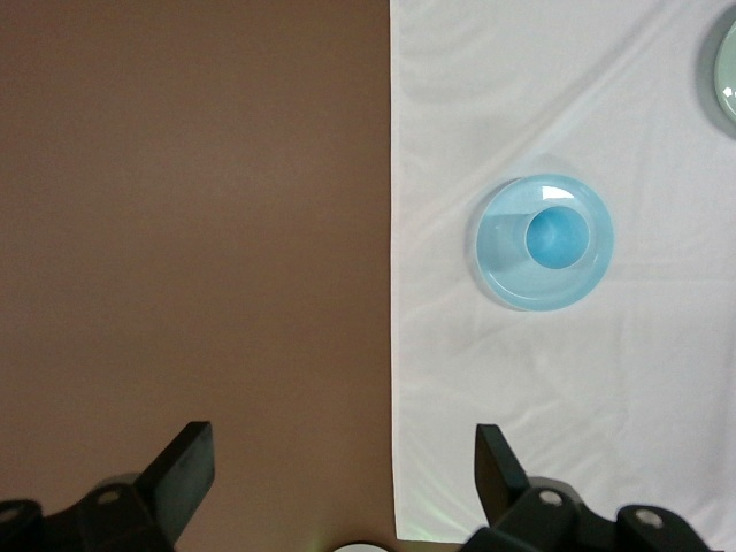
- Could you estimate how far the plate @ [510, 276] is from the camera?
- 61.0 centimeters
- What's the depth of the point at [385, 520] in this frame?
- 67.8 centimeters
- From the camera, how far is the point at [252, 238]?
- 61.7 centimeters
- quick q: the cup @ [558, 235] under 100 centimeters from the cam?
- Yes
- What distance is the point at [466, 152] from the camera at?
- 58.9 centimeters
